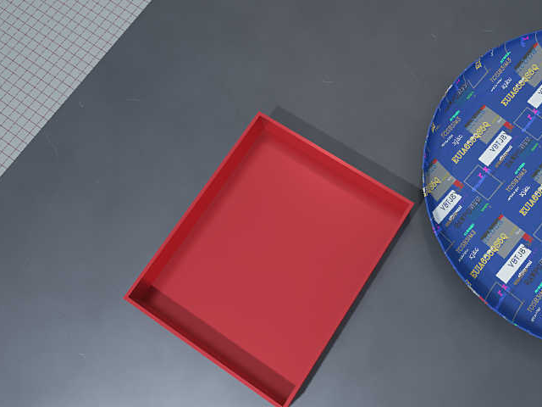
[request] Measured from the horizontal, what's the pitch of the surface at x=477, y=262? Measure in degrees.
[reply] 25°
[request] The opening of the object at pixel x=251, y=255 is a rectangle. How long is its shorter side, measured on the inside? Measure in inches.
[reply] 5.4 inches
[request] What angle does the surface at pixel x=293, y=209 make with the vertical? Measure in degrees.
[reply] 90°
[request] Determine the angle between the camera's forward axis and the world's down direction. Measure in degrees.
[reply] 17°
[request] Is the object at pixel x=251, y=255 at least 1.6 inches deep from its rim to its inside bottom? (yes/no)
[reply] No
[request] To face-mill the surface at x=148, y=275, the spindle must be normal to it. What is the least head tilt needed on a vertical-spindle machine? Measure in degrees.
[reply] 89°
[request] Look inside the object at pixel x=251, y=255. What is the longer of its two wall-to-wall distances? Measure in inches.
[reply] 6.6 inches
